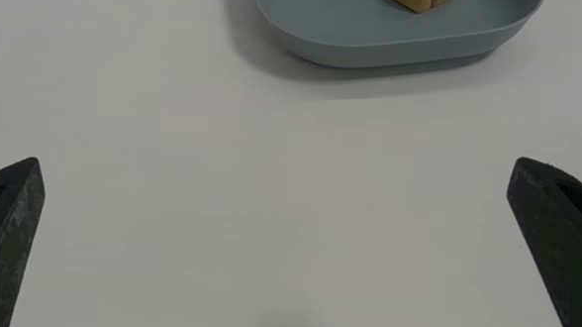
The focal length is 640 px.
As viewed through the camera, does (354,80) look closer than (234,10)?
Yes

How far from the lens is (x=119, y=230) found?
0.757 ft

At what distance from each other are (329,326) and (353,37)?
0.526 feet

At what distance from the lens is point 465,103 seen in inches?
11.26

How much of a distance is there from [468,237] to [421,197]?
0.077 ft

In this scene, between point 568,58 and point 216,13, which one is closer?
point 568,58

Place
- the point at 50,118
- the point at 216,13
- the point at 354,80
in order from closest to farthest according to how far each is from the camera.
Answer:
the point at 50,118, the point at 354,80, the point at 216,13

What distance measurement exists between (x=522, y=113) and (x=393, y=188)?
0.074m

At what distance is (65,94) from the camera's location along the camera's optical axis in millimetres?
289

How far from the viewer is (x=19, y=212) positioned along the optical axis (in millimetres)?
102

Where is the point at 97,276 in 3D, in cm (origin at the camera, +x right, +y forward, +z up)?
(-6.7, 21.5, -3.9)

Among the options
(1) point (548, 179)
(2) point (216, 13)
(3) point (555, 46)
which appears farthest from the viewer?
(2) point (216, 13)

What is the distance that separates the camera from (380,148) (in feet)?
0.867

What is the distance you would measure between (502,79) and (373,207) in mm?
102

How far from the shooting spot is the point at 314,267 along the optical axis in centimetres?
22.1

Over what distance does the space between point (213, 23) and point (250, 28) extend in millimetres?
20

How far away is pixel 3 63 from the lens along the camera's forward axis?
0.306m

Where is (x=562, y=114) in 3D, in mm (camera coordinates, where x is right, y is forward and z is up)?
(113, 281, 20)

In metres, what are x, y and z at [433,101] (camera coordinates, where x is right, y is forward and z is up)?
(0.061, 0.287, 0.027)

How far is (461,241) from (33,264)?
15.2 centimetres

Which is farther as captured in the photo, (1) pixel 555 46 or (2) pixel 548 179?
(1) pixel 555 46

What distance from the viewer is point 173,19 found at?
1.104 feet

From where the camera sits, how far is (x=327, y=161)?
0.849 feet
